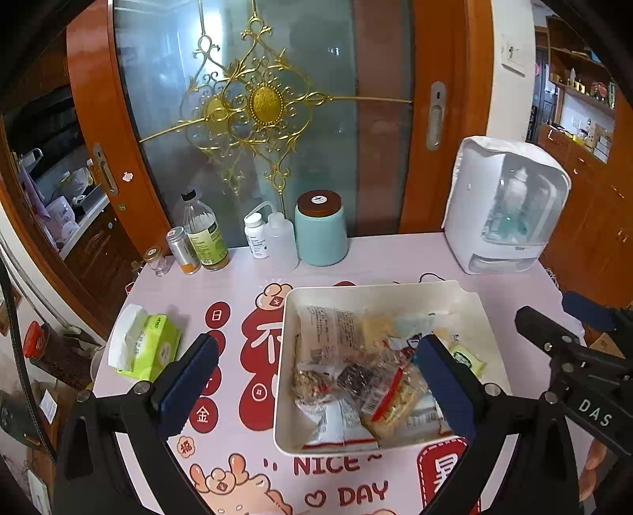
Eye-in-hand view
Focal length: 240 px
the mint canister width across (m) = 0.100
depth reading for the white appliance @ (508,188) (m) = 0.341
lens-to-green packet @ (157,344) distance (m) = 0.337
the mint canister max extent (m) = 0.159
